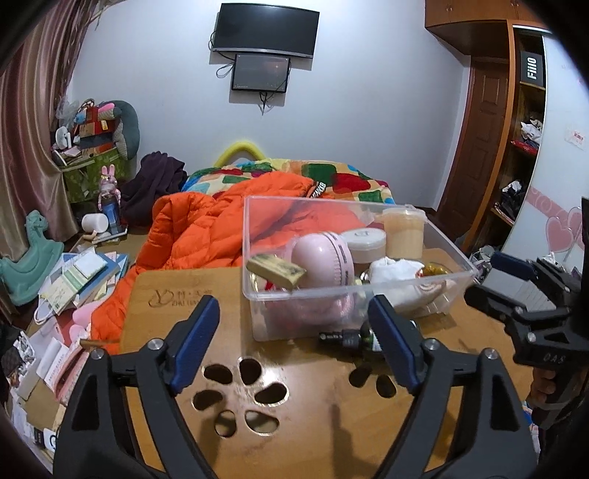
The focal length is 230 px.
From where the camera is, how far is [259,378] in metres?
0.164

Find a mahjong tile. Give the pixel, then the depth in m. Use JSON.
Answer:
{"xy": [276, 271], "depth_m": 0.156}

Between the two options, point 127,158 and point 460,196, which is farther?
point 460,196

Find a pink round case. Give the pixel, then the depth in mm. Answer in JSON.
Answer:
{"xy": [324, 262], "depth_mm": 167}

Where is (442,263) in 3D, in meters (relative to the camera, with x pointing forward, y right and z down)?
(0.255, 0.198, 0.034)

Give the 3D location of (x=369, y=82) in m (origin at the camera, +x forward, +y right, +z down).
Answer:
(1.482, 0.623, -1.290)

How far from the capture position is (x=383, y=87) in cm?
151.4

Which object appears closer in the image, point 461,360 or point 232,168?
point 461,360

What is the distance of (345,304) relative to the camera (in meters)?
0.178

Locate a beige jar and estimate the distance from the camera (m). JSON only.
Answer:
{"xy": [403, 236], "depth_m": 0.269}

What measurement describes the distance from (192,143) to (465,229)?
2.634 m

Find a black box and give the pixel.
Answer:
[532, 68]

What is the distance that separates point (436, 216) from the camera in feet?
7.534

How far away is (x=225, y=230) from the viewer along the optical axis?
329mm

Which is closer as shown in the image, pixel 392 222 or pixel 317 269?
pixel 317 269

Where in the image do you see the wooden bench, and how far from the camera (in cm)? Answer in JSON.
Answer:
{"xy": [317, 405], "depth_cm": 14.9}

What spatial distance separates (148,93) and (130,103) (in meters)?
0.170

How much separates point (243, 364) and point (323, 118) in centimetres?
181.6

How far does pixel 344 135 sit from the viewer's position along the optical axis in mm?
1730

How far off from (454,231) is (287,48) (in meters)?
2.326

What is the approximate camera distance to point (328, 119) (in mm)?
1635

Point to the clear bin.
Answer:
(457, 273)

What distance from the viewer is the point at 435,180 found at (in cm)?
216.8
